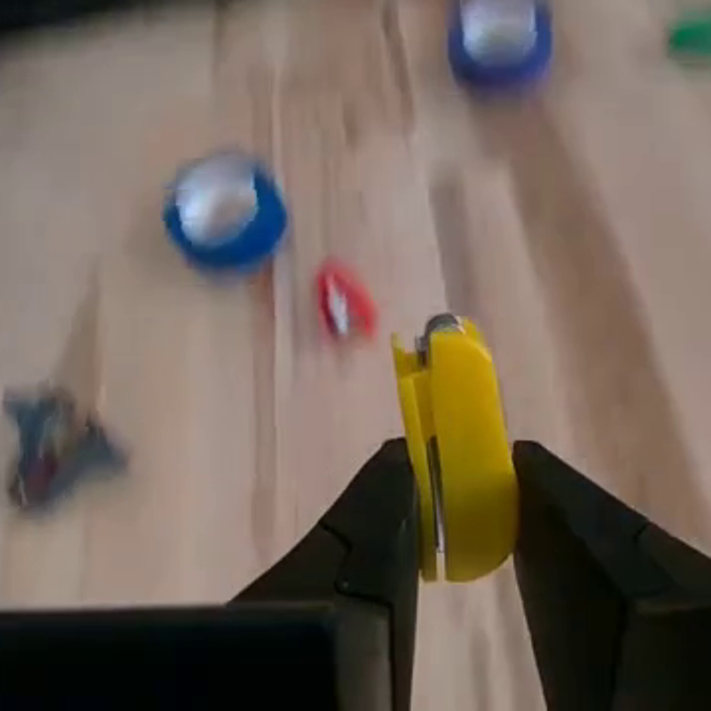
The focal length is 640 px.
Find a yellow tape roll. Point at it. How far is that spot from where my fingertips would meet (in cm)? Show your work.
Where the fingertips would meet: at (468, 464), depth ≈ 10.9 cm
Yellow tape roll: at (455, 445), depth ≈ 9.4 cm
Forward = object depth − fingertip depth = 9.4 − 10.9 = -1.5 cm
Right of the fingertips ≈ -0.3 cm
Down from the fingertips ≈ -0.5 cm
Total distance = √(forward² + right² + down²) = √((-1.5)² + (-0.3)² + (-0.5)²) = 1.6 cm
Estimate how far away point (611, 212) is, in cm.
32.0
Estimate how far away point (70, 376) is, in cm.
32.8
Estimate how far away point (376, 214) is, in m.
0.345
